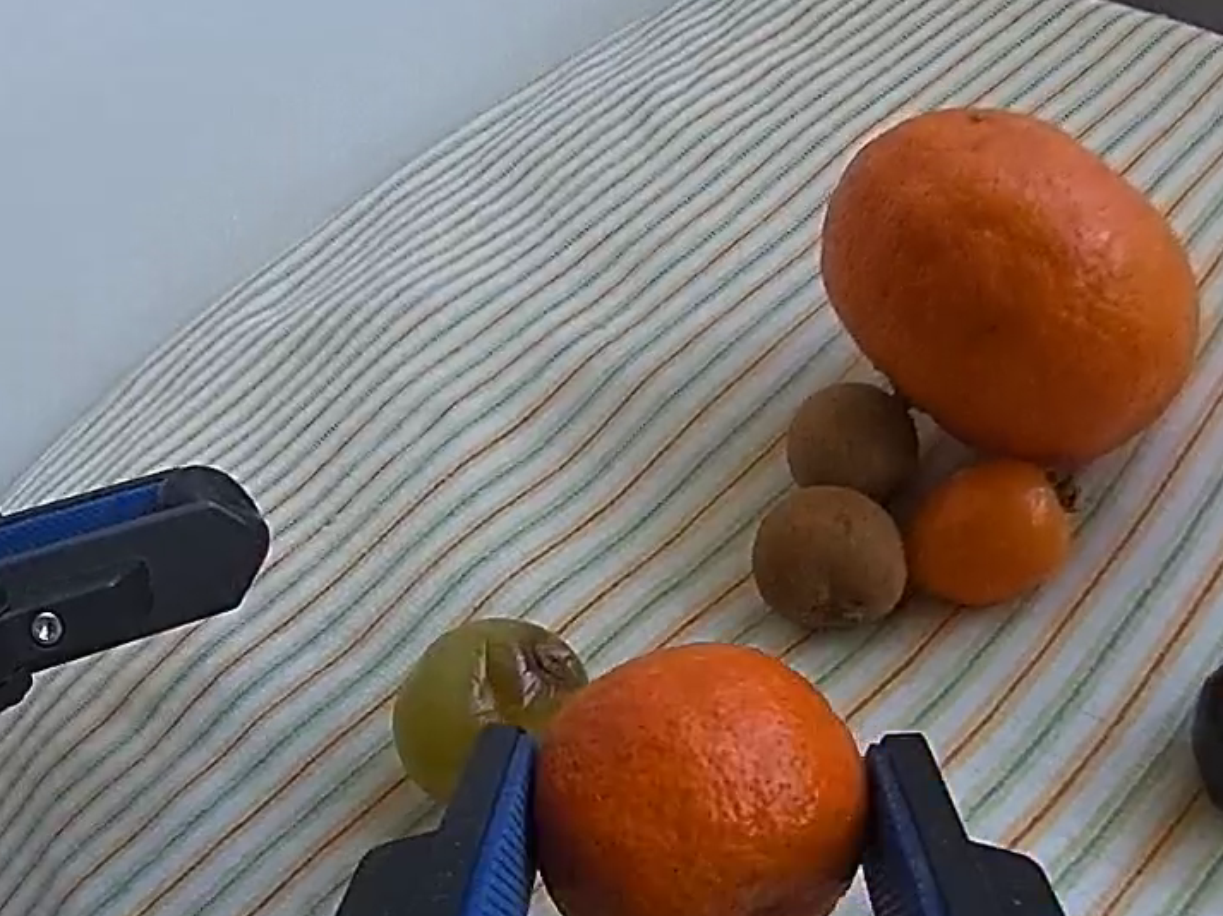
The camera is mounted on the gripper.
Q: Hit the small tangerine at pixel column 987, row 534 sideways toward the farthest side edge of the frame. Which way is that, left or right?
A: Left.
Q: If a depth map placed the small tangerine at pixel column 987, row 534 at the distance where the mandarin at pixel column 700, row 808 really is, would the mapped distance for the small tangerine at pixel column 987, row 534 be too high or too low?
A: Too low.
Q: A pointer held at the mandarin at pixel column 700, row 808 should indicate the small tangerine at pixel column 987, row 534. Which way in the image does it aim horizontally, right or left?
A: Right.
Q: Suppose the small tangerine at pixel column 987, row 534 were placed in the mandarin at pixel column 700, row 808's spot. Would it appear larger in the camera image than it does now?
A: Yes.
